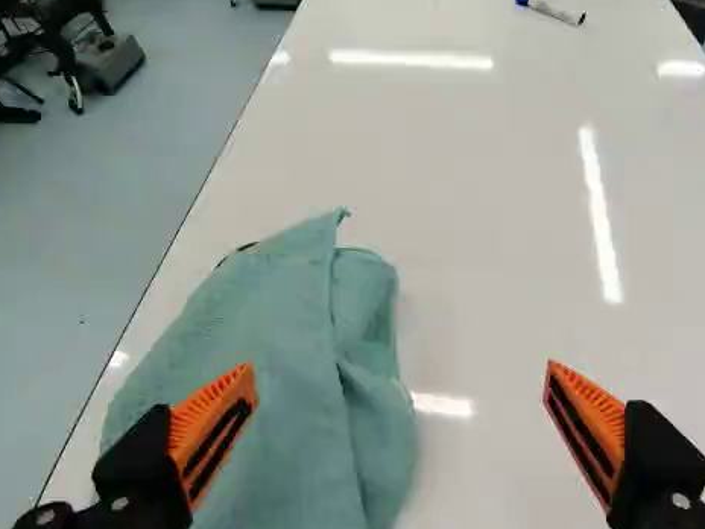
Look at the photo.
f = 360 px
Measured from the camera, the farther of the point at [50, 361] and the green cloth towel at [294, 417] is the point at [50, 361].
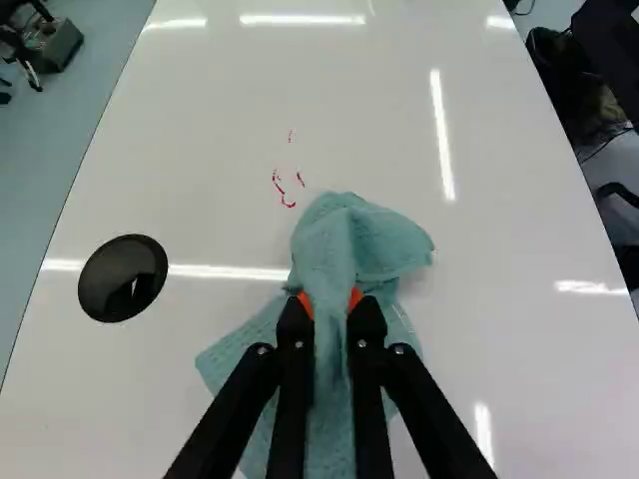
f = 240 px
Measured from the camera, the farther of the point at [576, 51] and the point at [391, 186] is the point at [576, 51].
